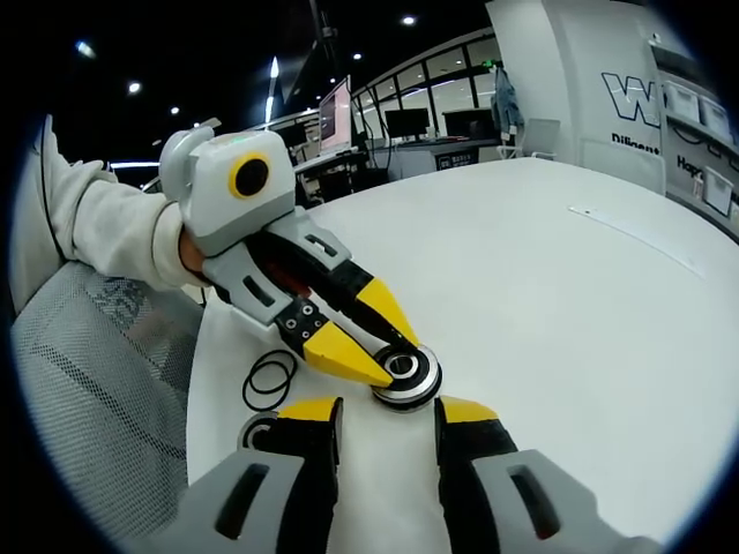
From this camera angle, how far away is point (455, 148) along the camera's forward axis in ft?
6.182

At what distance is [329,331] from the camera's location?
0.121m

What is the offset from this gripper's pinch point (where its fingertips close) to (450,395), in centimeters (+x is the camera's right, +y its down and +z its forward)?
(3.6, 0.4, 0.3)

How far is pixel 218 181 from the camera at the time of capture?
9.6 cm

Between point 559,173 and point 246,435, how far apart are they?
0.863 metres

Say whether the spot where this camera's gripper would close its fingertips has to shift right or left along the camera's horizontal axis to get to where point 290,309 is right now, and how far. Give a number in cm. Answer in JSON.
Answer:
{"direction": "left", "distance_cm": 5.3}

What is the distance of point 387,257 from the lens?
0.280 m

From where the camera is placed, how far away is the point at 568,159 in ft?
4.687

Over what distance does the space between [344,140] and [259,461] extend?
771 mm

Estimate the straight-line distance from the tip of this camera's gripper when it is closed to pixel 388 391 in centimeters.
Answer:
0.5

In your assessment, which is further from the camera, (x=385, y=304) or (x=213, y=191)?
(x=385, y=304)

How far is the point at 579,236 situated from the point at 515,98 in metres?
2.344

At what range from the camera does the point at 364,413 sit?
129 millimetres

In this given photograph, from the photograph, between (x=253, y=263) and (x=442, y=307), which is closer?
(x=253, y=263)

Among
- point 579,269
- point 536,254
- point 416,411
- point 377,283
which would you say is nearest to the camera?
point 416,411

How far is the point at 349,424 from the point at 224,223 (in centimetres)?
13.5

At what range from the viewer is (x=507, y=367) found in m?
0.133

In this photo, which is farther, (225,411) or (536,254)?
(536,254)

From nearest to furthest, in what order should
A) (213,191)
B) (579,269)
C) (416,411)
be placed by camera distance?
(213,191) < (416,411) < (579,269)

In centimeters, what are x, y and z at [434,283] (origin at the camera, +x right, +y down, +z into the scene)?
(4.8, 0.0, 22.2)

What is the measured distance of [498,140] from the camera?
1946mm

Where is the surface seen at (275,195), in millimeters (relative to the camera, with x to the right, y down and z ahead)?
(-67, -55, 136)

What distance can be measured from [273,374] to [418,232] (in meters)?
0.248

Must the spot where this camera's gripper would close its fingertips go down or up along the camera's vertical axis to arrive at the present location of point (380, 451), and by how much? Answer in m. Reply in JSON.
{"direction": "down", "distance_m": 0.028}

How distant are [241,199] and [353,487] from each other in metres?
0.165

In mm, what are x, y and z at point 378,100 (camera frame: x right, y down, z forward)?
(-86, -3893, 4160)

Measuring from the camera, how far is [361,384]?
0.147 meters
